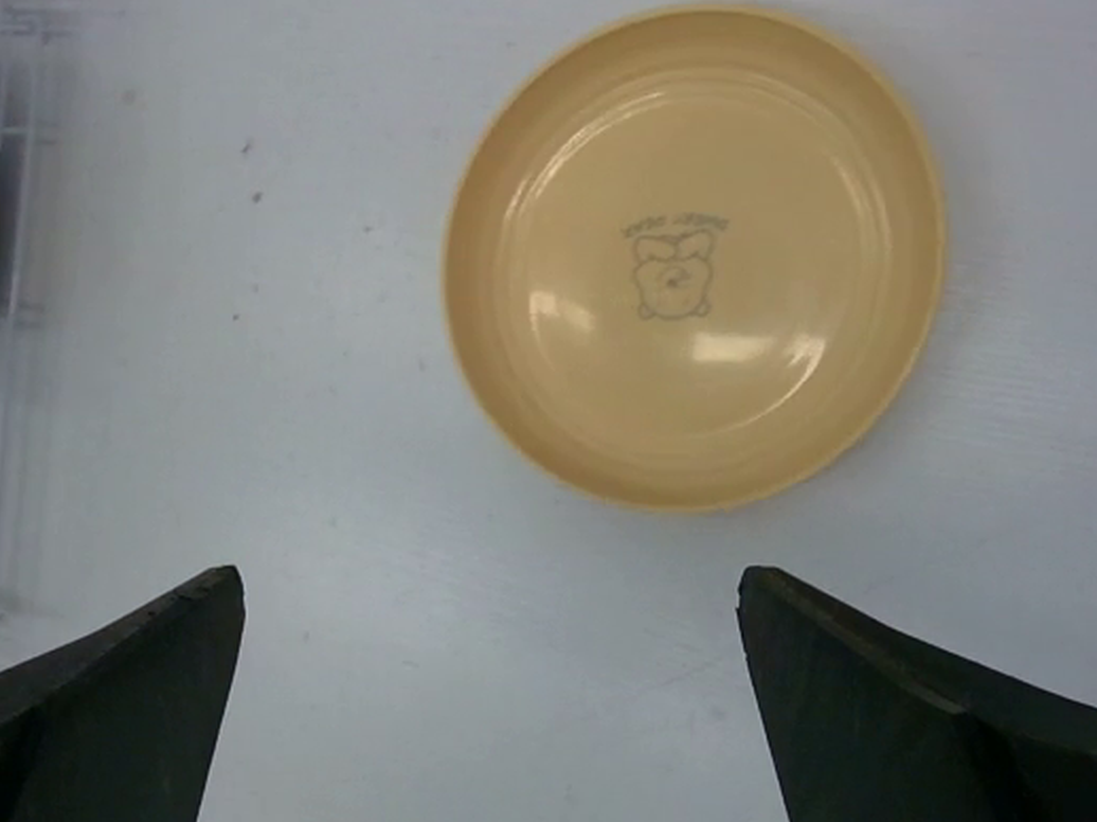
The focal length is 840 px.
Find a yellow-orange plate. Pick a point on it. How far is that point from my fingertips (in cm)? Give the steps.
Where the fingertips would meet: at (486, 586), depth ≈ 14.9 cm
Yellow-orange plate: at (695, 236), depth ≈ 34.4 cm
Forward = object depth − fingertip depth = 34.4 − 14.9 = 19.5 cm
Right of the fingertips ≈ 8.4 cm
Down from the fingertips ≈ -11.4 cm
Distance = √(forward² + right² + down²) = √(19.5² + 8.4² + (-11.4)²) = 24.1 cm
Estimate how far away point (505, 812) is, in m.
0.397
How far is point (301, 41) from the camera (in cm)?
41.9
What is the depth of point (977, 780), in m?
0.076
